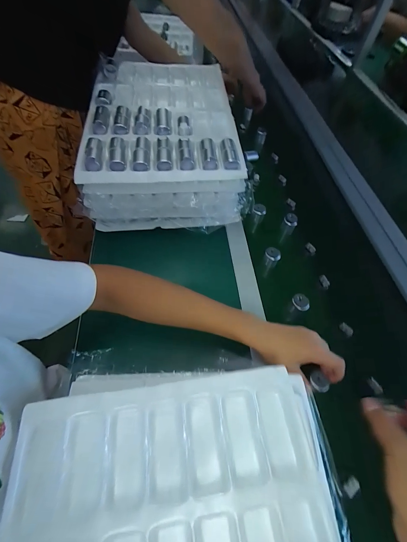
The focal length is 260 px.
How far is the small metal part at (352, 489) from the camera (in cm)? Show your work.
Opposite edges: (358, 480), (344, 495)
Actual size ≈ 2.7 cm
Size in pixels = √((358 − 344)² + (495 − 480)²) = 21 px
Depth = focal length × actual size ÷ size in pixels = 260 × 2.7 ÷ 21 = 33.4 cm
